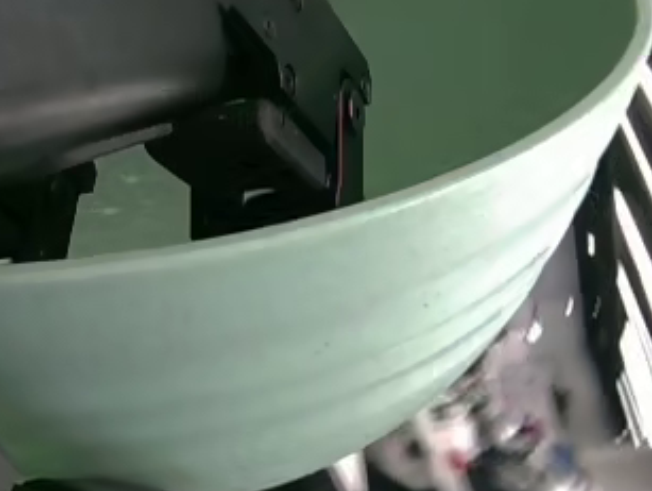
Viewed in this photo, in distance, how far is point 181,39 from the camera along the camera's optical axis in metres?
0.097

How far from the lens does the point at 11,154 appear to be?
3.12 inches

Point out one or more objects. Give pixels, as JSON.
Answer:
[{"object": "bowl", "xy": [251, 264]}]

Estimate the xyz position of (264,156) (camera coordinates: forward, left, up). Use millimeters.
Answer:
(133, 10, 14)

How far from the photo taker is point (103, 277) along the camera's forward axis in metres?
0.102

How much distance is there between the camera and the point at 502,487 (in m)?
3.365

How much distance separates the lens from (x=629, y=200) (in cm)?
503.3

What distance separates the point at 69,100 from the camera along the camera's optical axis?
8.3 centimetres

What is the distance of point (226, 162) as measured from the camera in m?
0.134

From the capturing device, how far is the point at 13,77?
7.7 centimetres
